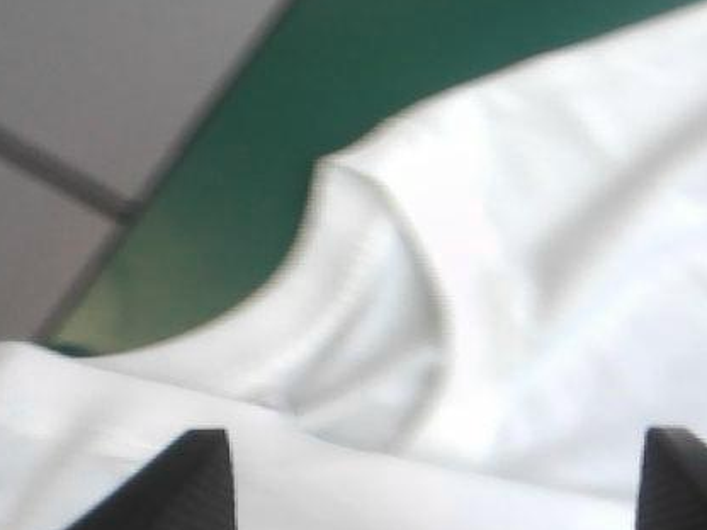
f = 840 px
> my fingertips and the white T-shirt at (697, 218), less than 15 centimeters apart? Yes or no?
no
